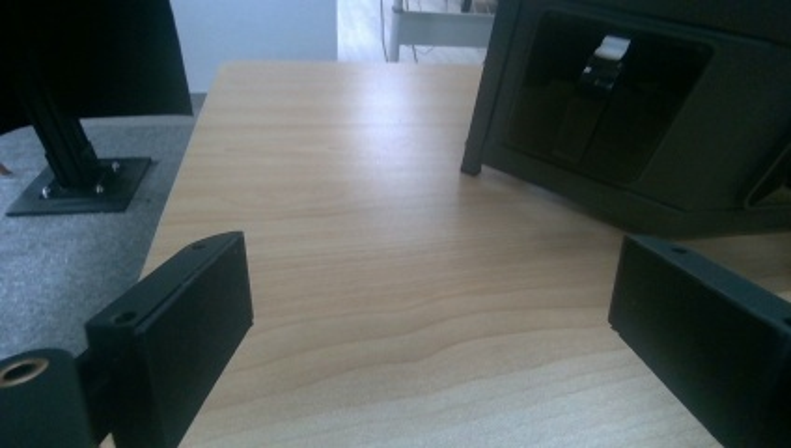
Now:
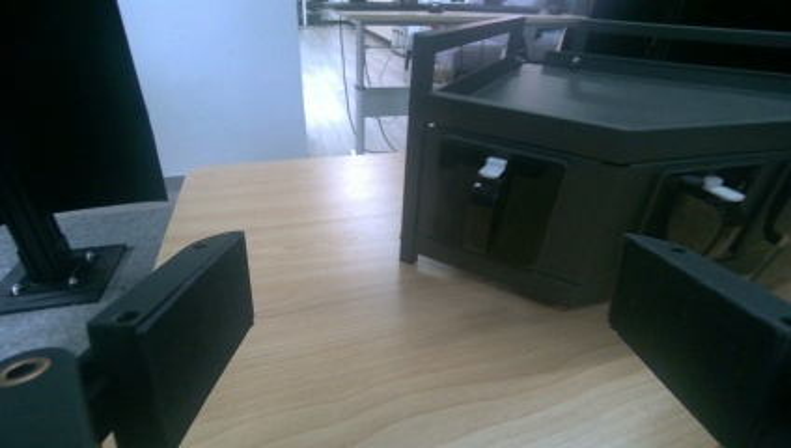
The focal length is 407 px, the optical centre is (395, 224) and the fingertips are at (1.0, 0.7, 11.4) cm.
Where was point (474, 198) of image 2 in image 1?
[580, 89]
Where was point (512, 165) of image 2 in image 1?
[636, 46]
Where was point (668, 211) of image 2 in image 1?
out of view
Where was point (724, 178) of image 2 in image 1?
out of view
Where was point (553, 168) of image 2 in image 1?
[693, 52]
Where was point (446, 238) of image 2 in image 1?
[525, 144]
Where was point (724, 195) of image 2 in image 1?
out of view
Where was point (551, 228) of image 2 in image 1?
[668, 136]
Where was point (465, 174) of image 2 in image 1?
[567, 60]
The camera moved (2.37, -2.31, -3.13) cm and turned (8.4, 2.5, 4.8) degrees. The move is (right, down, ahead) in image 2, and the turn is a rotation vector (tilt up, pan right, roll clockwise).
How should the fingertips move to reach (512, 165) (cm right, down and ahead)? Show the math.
Same point in image 1: (636, 46)
Lens distortion: small
With the camera's turn undone = (636, 46) rotated by (-8.4, -2.5, -4.8) degrees = (589, 99)
Parallax in x = 589 − 512 = 77 px
Pixels from centre = 589 − 395 = 194 px
Depth = (focal length × move right − pixels from centre × move ahead) / parallax = (407 × 2.37 − 194 × (-3.13)) / 77 = (964.59 − (-607.22)) / 77 = 1571.81 / 77 = 20.4 cm
Right of the camera = (x − centre x) × depth / focal length = (512 − 395) × 20.4 / 407 = 5.9 cm
Down from the camera = (y − centre y) × depth / focal length = (165 − 224) × 20.4 / 407 = -3.0 cm
From the fingertips = (right, down, depth) − fingertips = (5.9, -3.0, 20.4) − (1.0, 0.7, 11.4) = (4.9, -3.7, 9.0) cm
Would the fingertips close on that exact spot? no
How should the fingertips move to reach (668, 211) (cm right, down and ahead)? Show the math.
Same point in image 1: out of view, so can't triangulate
Depth ≈ 20.2 cm
Right of the camera ≈ 13.7 cm
Down from the camera ≈ -0.7 cm
From the fingertips = (right, down, depth) − fingertips = (13.7, -0.7, 20.2) − (1.0, 0.7, 11.4) = (12.7, -1.4, 8.8) cm
Would the fingertips close on that exact spot? no
